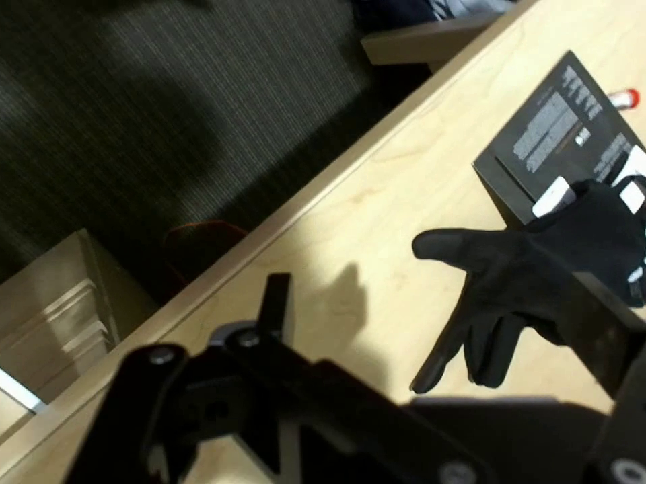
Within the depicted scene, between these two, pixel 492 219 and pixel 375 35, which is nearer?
pixel 492 219

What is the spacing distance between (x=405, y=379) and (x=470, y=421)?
12.54 inches

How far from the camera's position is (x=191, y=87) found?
3.332ft

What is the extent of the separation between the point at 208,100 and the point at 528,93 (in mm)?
791

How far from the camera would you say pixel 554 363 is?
0.498 metres

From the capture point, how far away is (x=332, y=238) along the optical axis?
1.070ft

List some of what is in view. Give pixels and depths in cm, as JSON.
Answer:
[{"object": "dark printed box", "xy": [549, 141], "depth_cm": 39.5}, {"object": "gloves", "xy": [510, 269], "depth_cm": 37.6}]

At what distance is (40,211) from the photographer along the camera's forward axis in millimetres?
942

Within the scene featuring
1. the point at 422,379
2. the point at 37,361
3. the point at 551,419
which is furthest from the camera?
the point at 37,361

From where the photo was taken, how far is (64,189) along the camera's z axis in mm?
953

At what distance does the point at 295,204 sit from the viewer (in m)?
0.318

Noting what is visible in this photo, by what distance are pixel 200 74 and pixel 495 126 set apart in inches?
31.18

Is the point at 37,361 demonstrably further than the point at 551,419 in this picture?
Yes

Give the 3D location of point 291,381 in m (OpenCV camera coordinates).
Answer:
(-0.006, 0.026, 0.093)

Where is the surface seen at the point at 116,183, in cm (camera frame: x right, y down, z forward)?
(-40.9, -11.6, 99.4)

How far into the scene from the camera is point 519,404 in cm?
9.6

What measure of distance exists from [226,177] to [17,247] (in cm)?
42.1

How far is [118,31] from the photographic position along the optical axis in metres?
0.929
